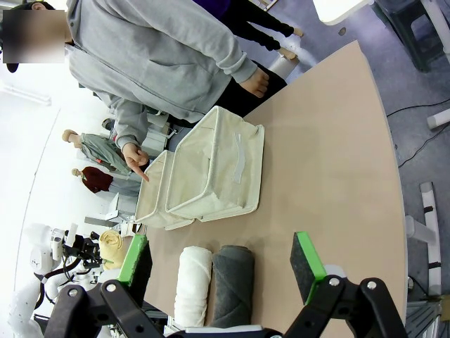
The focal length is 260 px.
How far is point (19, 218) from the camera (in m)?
3.670
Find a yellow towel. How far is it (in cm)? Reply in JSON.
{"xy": [113, 251], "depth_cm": 73.1}
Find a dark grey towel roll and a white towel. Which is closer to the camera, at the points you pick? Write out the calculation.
Dark grey towel roll: at (233, 263), depth: about 46.9 cm
White towel: at (195, 260), depth: about 60.7 cm
Comparison: 46.9 < 60.7
Closer: dark grey towel roll
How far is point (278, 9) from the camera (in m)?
2.387
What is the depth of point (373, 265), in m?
0.293
